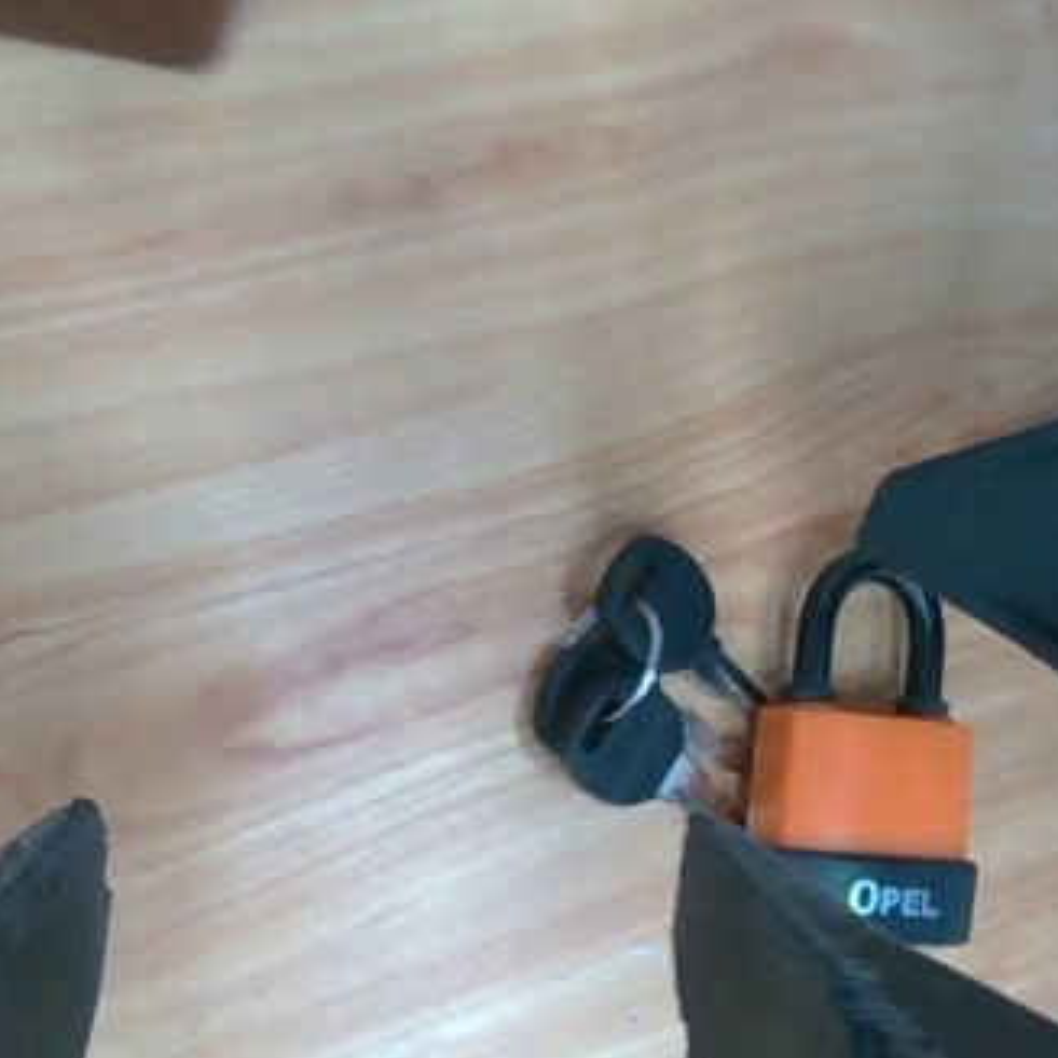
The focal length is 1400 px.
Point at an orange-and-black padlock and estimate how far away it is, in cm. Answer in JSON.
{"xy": [859, 774], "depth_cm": 25.2}
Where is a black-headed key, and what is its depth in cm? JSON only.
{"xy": [658, 613], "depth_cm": 24.7}
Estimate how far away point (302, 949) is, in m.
0.24
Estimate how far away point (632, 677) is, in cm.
24.4
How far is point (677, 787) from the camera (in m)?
0.26
